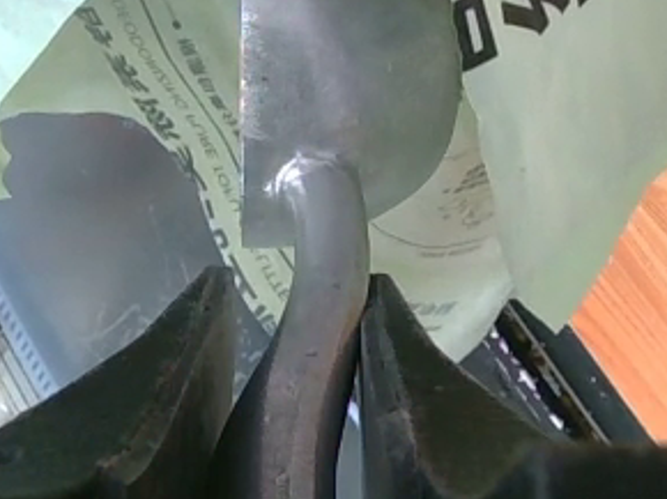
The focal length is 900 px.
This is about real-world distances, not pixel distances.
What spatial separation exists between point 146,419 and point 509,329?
366mm

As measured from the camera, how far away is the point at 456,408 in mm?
90

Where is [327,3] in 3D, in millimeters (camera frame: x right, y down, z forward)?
(-1, -38, 136)

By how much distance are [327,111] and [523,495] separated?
106 millimetres

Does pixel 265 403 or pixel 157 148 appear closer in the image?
pixel 265 403

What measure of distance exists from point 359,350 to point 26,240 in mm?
688

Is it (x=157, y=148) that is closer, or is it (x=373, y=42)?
(x=373, y=42)

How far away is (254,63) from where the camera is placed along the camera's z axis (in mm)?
138

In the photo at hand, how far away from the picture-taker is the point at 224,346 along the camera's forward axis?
0.130 metres

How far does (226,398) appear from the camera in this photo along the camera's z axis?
13.3 centimetres

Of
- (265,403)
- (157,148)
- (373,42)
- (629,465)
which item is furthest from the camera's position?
(157,148)

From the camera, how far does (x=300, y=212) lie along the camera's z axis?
14.0 cm

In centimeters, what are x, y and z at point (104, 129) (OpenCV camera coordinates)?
(-15.9, -8.3, 61.6)

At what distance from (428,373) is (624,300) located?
0.994 ft

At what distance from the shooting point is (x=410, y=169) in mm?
145

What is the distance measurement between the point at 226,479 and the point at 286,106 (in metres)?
0.060

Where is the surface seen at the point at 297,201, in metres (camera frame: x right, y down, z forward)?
(-0.006, -0.008, 0.141)

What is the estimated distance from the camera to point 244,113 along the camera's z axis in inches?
5.57

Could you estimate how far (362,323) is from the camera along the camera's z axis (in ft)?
0.411

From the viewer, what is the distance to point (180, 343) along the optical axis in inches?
4.33

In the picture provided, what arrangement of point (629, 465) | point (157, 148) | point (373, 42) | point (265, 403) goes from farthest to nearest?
point (157, 148)
point (373, 42)
point (265, 403)
point (629, 465)

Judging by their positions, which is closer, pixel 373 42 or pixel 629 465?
pixel 629 465

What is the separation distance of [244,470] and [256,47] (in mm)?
65
